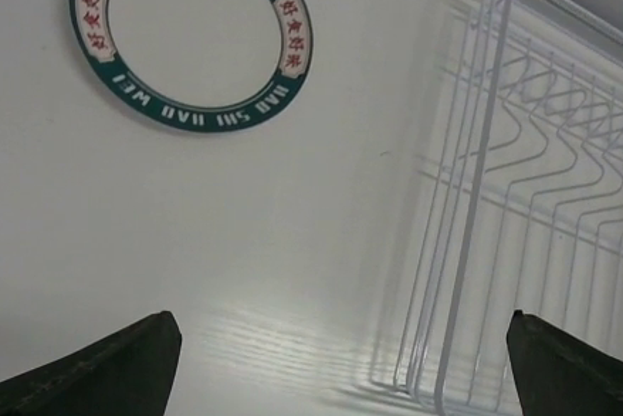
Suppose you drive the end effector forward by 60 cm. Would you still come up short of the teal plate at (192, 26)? nope
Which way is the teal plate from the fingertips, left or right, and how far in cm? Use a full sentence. Lining my fingers up with the teal plate takes a sideways move of 12.6 cm to the left.
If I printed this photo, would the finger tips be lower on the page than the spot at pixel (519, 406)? Nope.
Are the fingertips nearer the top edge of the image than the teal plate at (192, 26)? Nope.
